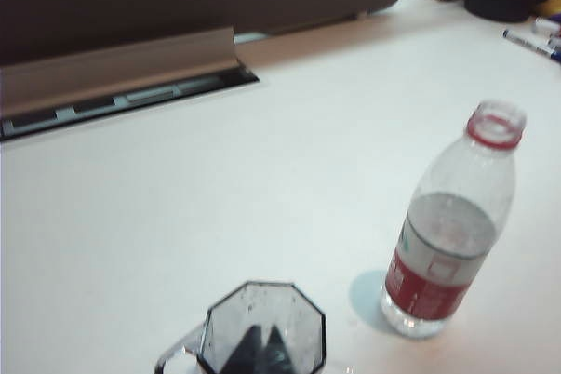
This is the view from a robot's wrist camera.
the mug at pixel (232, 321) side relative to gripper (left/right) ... left
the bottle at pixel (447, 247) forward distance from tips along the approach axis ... 17.0 cm
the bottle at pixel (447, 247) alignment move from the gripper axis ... 10.6 cm right / 11.0 cm down
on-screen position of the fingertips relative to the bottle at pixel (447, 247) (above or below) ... below
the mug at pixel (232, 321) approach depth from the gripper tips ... 14.4 cm
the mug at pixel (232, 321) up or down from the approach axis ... down
